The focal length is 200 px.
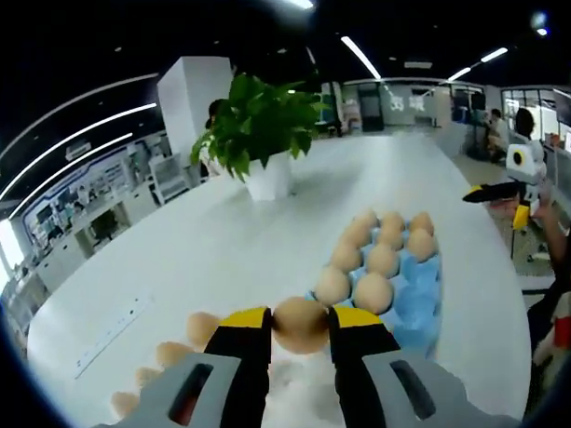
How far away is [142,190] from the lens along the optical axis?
1.984m

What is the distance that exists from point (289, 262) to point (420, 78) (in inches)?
243.57

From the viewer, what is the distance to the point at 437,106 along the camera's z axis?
3.624 m

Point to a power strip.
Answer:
[108,325]

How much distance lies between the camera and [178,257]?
394 millimetres

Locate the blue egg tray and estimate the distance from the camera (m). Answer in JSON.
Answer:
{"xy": [425, 290], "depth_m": 0.164}

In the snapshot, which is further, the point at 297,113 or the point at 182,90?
the point at 182,90

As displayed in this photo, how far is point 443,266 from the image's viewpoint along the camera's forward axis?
0.210 metres

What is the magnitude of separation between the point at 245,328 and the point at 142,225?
806 millimetres

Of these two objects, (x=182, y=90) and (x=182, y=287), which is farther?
(x=182, y=90)

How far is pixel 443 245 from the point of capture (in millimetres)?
245

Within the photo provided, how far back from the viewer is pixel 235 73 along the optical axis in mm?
3145

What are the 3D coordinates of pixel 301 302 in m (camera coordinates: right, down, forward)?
(0.009, 0.052, 0.107)

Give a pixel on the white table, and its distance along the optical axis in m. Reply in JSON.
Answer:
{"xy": [178, 248], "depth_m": 0.428}

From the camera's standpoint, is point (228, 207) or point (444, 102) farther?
point (444, 102)

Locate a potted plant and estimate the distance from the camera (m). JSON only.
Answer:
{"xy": [257, 127], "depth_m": 0.409}

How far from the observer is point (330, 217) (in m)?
0.411

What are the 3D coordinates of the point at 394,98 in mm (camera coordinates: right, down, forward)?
(3035, -3308, 4269)

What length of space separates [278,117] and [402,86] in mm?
5843

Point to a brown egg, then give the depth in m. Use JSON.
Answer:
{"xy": [301, 325], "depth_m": 0.096}

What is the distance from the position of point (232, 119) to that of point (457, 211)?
0.547 meters

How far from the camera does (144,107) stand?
3.285 metres
